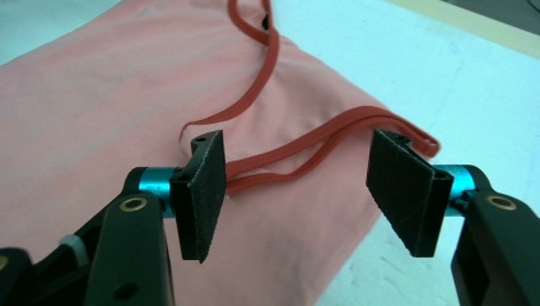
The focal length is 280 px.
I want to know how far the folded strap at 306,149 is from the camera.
Looks like 19 cm.
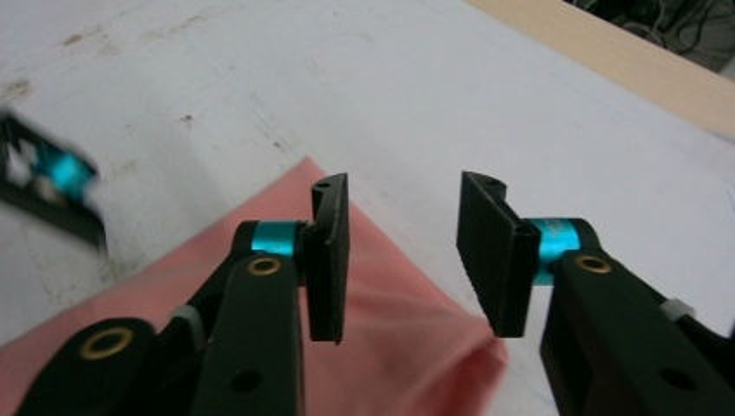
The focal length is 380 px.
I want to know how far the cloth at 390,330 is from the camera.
Looks like 18 cm.
